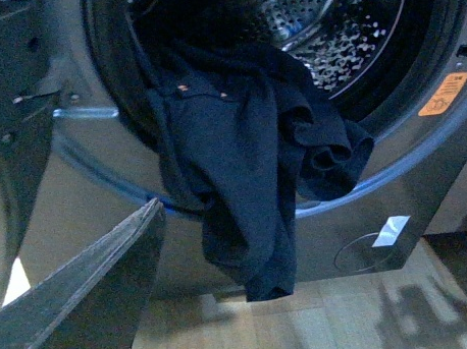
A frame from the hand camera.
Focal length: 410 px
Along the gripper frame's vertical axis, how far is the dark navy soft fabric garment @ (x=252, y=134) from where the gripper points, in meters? down 0.120 metres
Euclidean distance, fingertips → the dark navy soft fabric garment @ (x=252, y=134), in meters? 0.285 metres
